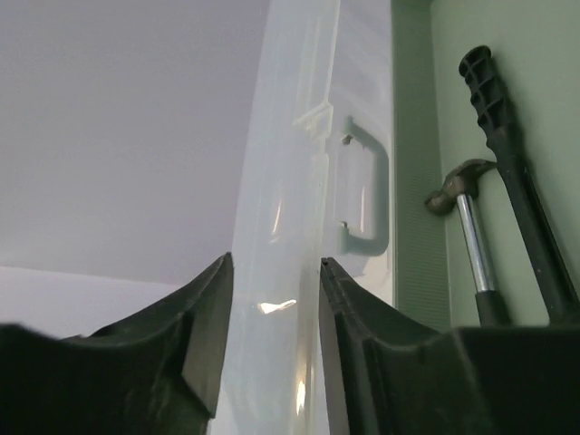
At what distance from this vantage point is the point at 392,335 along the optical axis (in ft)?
0.230

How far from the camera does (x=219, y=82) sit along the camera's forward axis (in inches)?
19.85

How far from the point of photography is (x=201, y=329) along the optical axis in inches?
3.77

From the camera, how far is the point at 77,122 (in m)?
0.464

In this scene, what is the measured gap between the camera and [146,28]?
44.3cm

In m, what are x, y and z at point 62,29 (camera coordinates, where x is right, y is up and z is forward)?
(-0.270, 0.227, 0.413)

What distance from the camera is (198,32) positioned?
46.7cm

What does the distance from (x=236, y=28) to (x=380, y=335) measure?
51.1 cm

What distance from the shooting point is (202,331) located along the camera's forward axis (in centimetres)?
9.7

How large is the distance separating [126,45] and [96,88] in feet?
0.219

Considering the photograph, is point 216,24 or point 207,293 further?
point 216,24

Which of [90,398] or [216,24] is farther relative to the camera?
[216,24]

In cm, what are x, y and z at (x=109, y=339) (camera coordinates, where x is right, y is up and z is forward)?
(-3.5, -2.2, 6.7)

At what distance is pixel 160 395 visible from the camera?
0.221 feet

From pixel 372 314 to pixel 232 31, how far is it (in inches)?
19.54

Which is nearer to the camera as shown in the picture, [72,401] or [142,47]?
[72,401]

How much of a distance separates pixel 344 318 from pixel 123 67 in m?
0.487
